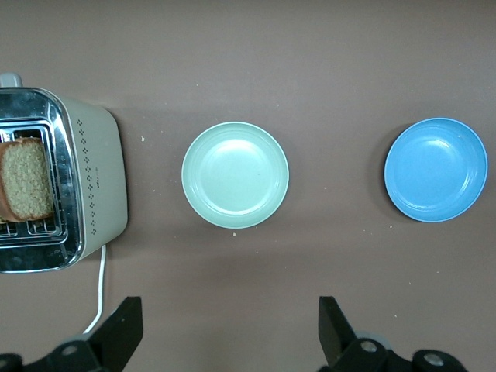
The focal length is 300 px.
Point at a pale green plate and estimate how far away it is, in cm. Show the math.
Position in the image: (235, 174)
Edges: (181, 175), (289, 175)
Apparent span = 289 - 181 = 108 px
Real span ≈ 19.9 cm
Distance = focal length * real span / apparent span = 300 * 19.9 / 108 = 55.3 cm
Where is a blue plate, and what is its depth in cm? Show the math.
Position in the image: (436, 169)
Edges: (413, 124), (458, 214)
Apparent span = sqrt((458 - 413)^2 + (214 - 124)^2) = 101 px
Real span ≈ 19.4 cm
Distance = focal length * real span / apparent span = 300 * 19.4 / 101 = 57.6 cm
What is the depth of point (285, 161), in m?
0.553
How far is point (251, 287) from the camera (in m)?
0.605
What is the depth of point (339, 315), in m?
0.128
